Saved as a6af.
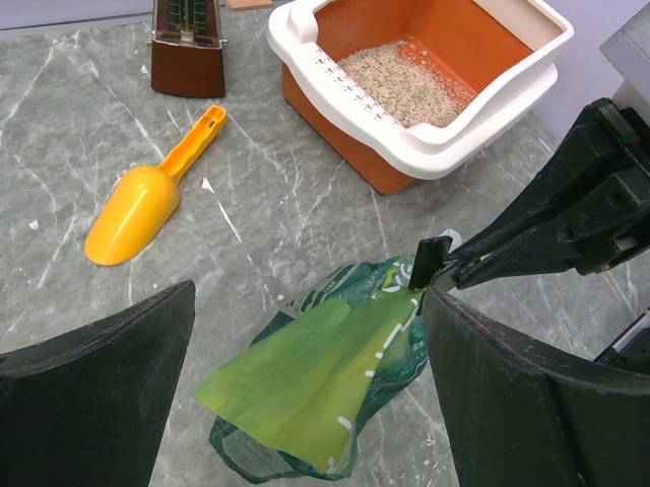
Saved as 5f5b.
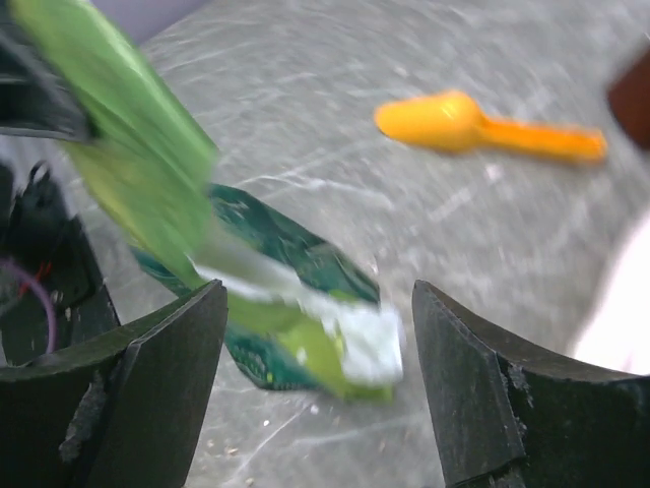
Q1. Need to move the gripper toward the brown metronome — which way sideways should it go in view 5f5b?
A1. Right.

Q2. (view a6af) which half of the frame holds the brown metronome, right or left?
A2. Left.

